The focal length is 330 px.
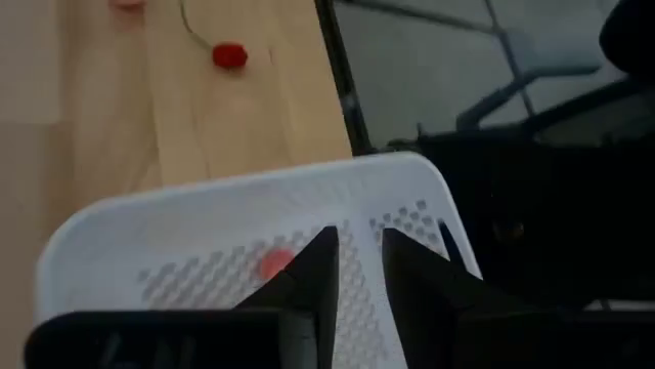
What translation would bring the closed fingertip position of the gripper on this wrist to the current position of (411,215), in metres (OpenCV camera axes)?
(0.047, 0.000, 0.122)

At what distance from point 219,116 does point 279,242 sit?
0.340ft

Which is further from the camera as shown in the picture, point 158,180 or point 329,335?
point 158,180

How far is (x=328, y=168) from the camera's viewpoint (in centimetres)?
20.2

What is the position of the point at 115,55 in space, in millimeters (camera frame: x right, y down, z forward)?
(-148, -91, 227)

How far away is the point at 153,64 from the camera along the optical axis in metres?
0.24

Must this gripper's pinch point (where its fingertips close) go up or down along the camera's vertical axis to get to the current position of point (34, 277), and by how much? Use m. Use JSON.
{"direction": "down", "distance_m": 0.029}

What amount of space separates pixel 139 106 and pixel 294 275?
20.8cm

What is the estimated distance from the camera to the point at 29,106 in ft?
0.65

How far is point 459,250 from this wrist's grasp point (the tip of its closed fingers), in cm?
11.9

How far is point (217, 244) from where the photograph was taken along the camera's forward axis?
8.49 inches

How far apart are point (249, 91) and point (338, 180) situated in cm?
10.6

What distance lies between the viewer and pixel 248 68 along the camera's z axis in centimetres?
26.8

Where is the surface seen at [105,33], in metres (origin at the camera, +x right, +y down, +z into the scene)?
(-0.156, -0.108, 0.228)

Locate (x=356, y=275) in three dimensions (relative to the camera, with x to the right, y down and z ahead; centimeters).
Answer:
(2.0, 6.6, 25.2)

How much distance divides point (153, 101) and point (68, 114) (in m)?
0.05

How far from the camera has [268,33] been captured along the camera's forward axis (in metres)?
0.29

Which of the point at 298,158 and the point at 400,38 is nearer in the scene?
the point at 298,158

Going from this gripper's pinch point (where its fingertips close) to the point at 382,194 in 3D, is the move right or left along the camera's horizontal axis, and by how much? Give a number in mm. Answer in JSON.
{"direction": "right", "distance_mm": 29}

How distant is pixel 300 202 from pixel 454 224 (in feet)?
0.35

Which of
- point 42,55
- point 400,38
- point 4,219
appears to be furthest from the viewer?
point 400,38

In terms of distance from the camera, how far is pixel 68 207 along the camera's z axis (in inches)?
7.50

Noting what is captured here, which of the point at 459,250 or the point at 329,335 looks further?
the point at 459,250

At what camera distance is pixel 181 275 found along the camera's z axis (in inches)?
7.95

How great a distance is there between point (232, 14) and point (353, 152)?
0.15 metres

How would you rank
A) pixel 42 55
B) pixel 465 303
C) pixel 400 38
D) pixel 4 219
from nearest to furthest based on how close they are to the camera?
pixel 465 303, pixel 4 219, pixel 42 55, pixel 400 38

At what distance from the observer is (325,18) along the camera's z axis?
0.32 metres
